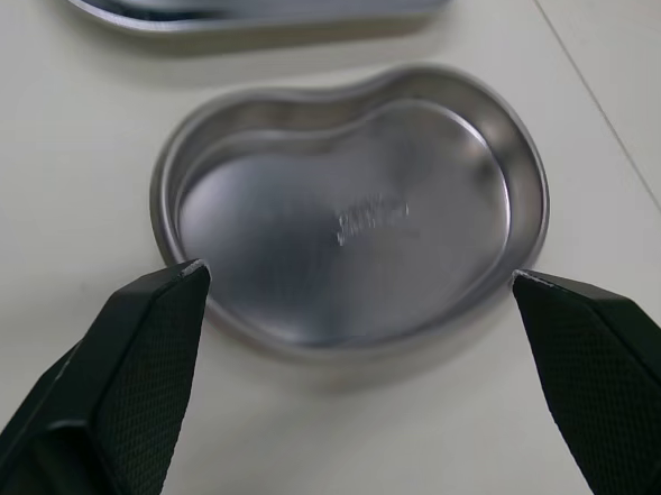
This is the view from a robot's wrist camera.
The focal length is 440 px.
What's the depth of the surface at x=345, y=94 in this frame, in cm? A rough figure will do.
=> The depth is 20 centimeters.
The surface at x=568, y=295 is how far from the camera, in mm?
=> Depth: 80 millimeters.
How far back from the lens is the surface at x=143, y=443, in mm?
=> 65 millimeters from the camera.
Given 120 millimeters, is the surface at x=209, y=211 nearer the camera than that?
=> No
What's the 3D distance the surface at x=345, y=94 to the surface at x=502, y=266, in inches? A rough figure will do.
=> Straight line: 4 inches.
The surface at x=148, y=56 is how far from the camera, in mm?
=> The camera is 181 millimeters from the surface at x=148, y=56.
